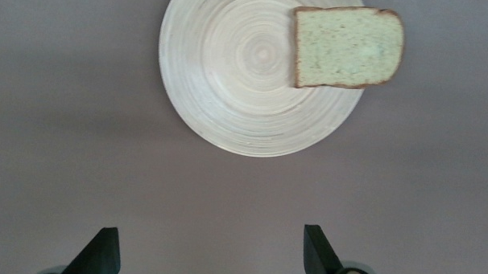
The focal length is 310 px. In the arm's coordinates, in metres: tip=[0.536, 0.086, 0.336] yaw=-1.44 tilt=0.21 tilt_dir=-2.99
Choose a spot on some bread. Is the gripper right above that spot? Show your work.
Bread: pixel (351, 46)
Spot straight below the gripper: (224, 92)
Error right in the picture ≈ 0.178 m
Error up in the picture ≈ 0.069 m
Picture right, in the arm's axes = (cos(yaw), sin(yaw)) = (cos(-1.44), sin(-1.44)) = (0.130, -0.991)
Picture up, in the arm's axes = (-sin(yaw), cos(yaw)) = (0.991, 0.130)
Move = error right * picture right + error up * picture up = 0.178 * (0.130, -0.991) + 0.069 * (0.991, 0.130) = (0.092, -0.167) m
Target = tip + move = (0.536, 0.086) + (0.092, -0.167) = (0.628, -0.081) m
Length of the move = sqrt(0.092^2 + (-0.167)^2) = 0.191 m
Lined up (within 0.02 m)? 0.191 >= 0.02, so no
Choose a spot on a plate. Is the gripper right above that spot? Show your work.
Plate: pixel (227, 38)
Spot straight below the gripper: (224, 92)
Error right in the picture ≈ 0.007 m
Error up in the picture ≈ 0.081 m
Picture right, in the arm's axes = (cos(yaw), sin(yaw)) = (cos(-1.44), sin(-1.44)) = (0.130, -0.991)
Picture up, in the arm's axes = (-sin(yaw), cos(yaw)) = (0.991, 0.130)
Move = error right * picture right + error up * picture up = 0.007 * (0.130, -0.991) + 0.081 * (0.991, 0.130) = (0.081, 0.004) m
Target = tip + move = (0.536, 0.086) + (0.081, 0.004) = (0.617, 0.090) m
Length of the move = sqrt(0.081^2 + 0.004^2) = 0.081 m
Lined up (within 0.02 m)? 0.081 >= 0.02, so no
